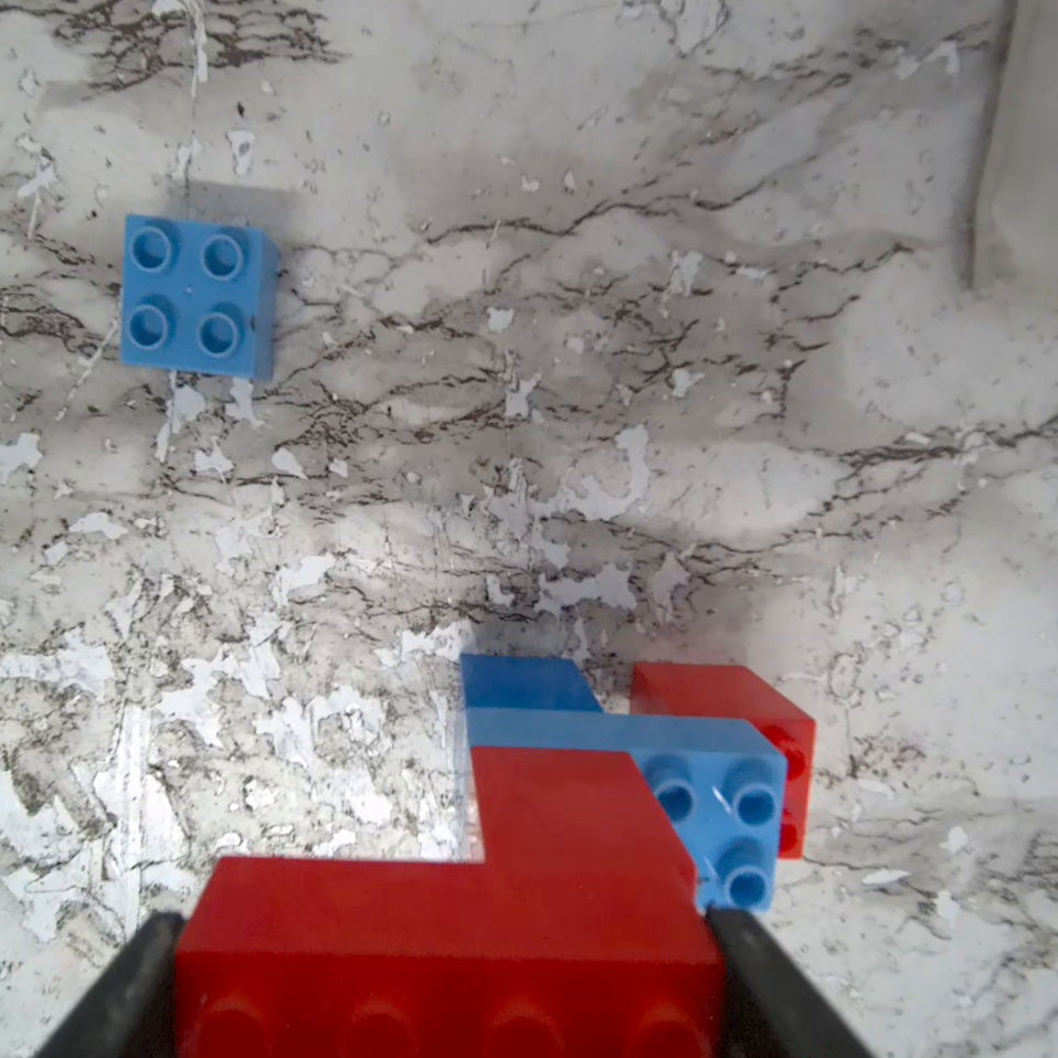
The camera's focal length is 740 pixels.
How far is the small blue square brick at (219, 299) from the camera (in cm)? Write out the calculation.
Real span ≈ 3.5 cm
Endpoints: (122, 293), (274, 303)
Apparent span = √((274 − 122)² + (303 − 293)²) = 152 px
Depth = focal length × real span ÷ apparent span = 740 × 3.5 ÷ 152 = 17.0 cm
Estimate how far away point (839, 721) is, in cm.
20.7
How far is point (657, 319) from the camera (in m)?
0.19
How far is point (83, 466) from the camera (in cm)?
19.7
